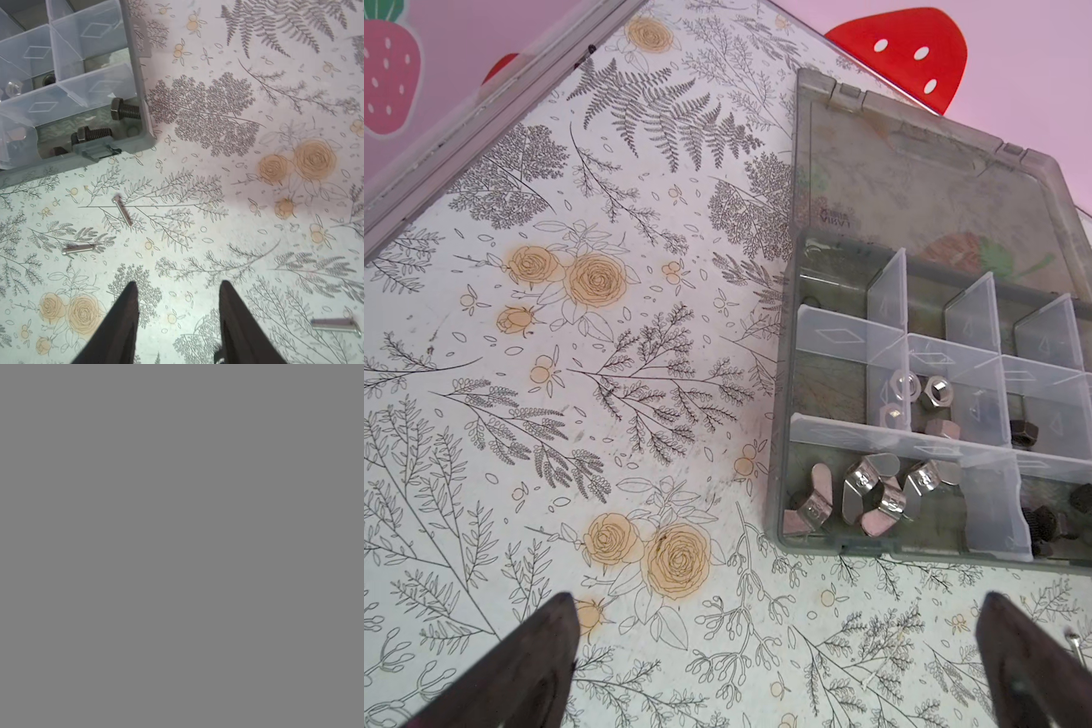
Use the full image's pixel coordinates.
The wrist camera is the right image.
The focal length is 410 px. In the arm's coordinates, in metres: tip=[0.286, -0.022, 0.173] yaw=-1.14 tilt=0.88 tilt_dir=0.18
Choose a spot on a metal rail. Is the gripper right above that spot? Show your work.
Metal rail: at (424, 185)
Going straight down, the gripper lands at: (707, 572)
Error right in the image ≈ -0.200 m
Error up in the image ≈ 0.225 m
Image right, in the arm's axes = (cos(yaw), sin(yaw)) = (cos(-1.14), sin(-1.14)) = (0.418, -0.909)
Image up, in the arm's axes = (-sin(yaw), cos(yaw)) = (0.909, 0.418)
Move = error right * image right + error up * image up = -0.200 * (0.418, -0.909) + 0.225 * (0.909, 0.418) = (0.121, 0.276) m
Goal = tip + move = (0.286, -0.022) + (0.121, 0.276) = (0.407, 0.254) m
Distance to move = sqrt(0.121^2 + 0.276^2) = 0.301 m
Lined up (within 0.02 m)? 0.301 >= 0.02, so no
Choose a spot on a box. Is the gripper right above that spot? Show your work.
Box: at (775, 480)
Going straight down, the gripper lands at: (707, 572)
Error right in the image ≈ 0.032 m
Error up in the image ≈ 0.047 m
Image right, in the arm's axes = (cos(yaw), sin(yaw)) = (cos(-1.14), sin(-1.14)) = (0.418, -0.909)
Image up, in the arm's axes = (-sin(yaw), cos(yaw)) = (0.909, 0.418)
Move = error right * image right + error up * image up = 0.032 * (0.418, -0.909) + 0.047 * (0.909, 0.418) = (0.056, -0.009) m
Goal = tip + move = (0.286, -0.022) + (0.056, -0.009) = (0.342, -0.031) m
Distance to move = sqrt(0.056^2 + (-0.009)^2) = 0.057 m
Lined up (within 0.02 m)? 0.057 >= 0.02, so no
